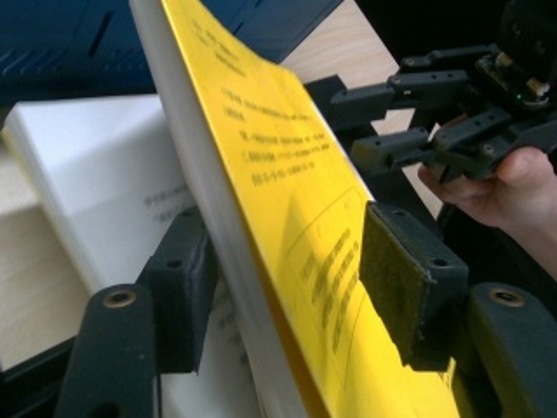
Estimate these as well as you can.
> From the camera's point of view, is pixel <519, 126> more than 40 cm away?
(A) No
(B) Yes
A
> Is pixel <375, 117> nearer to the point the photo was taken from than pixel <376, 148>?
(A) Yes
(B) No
B
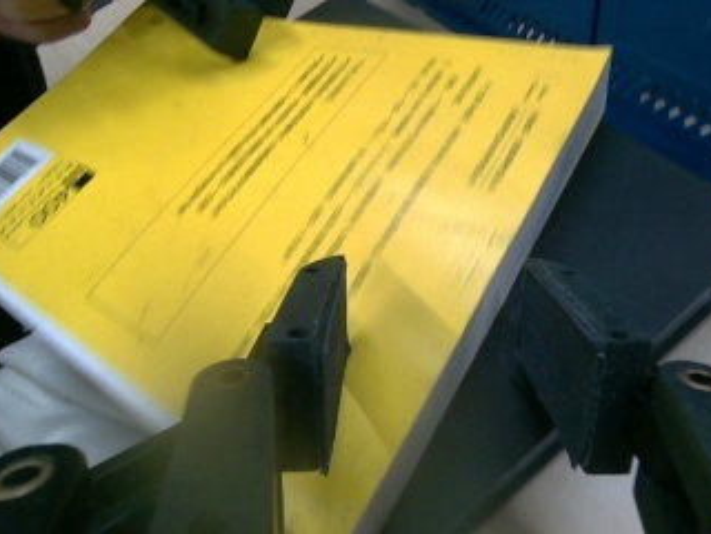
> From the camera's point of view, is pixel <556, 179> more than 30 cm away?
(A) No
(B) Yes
A
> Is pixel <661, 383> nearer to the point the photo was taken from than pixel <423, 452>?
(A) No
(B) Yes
B
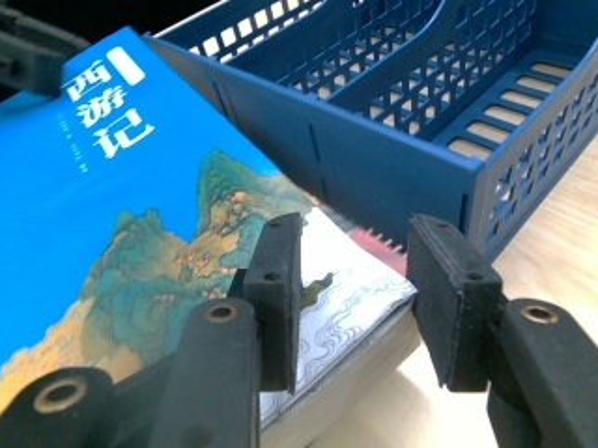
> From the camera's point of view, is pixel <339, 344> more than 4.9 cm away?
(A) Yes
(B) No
A
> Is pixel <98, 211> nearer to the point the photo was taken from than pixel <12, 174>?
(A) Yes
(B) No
A
